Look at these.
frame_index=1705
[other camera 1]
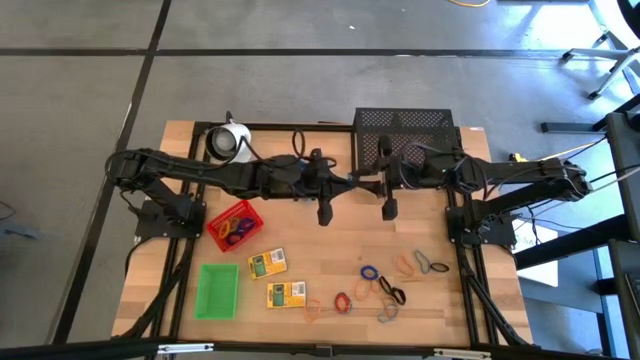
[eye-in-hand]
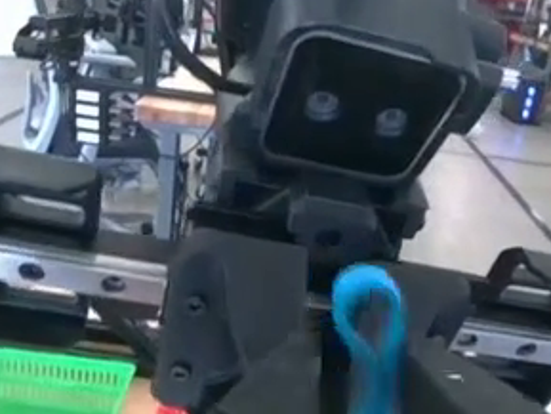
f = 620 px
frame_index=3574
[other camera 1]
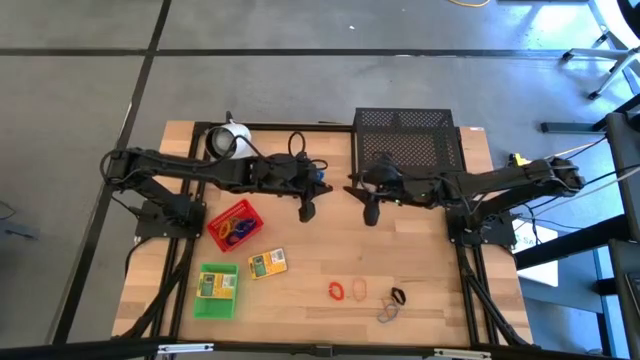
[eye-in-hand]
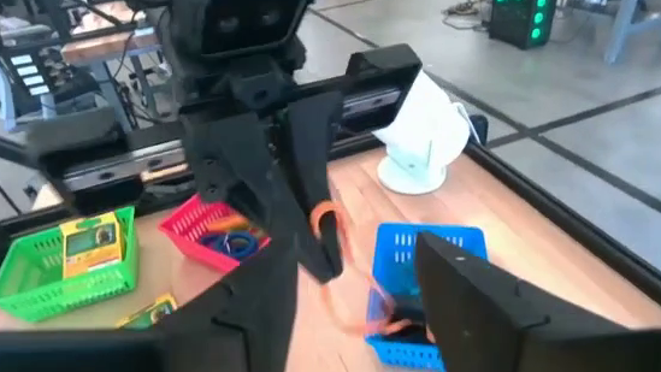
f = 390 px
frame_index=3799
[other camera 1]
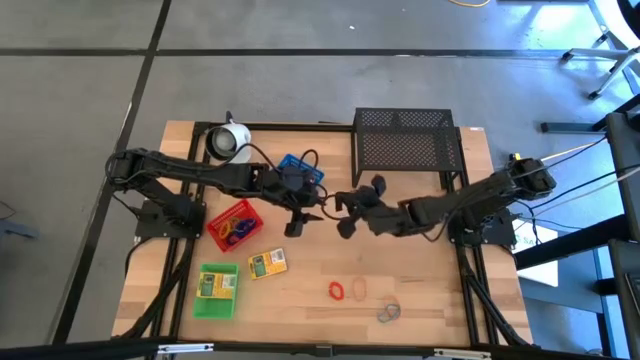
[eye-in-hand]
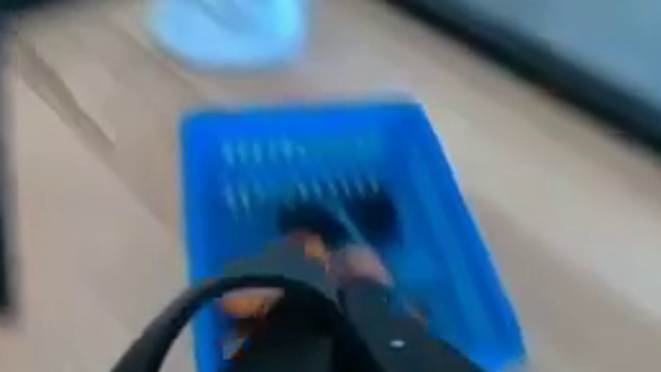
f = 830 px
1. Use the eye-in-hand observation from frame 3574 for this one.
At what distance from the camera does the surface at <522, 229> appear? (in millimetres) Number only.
498
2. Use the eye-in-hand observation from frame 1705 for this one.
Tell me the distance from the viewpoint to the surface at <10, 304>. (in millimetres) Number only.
175
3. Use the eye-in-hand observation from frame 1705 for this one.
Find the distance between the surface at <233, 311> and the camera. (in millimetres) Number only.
140
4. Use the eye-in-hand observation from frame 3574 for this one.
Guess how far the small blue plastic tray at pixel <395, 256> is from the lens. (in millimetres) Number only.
465
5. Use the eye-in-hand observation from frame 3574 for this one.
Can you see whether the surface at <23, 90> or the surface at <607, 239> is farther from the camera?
surface at <23, 90>
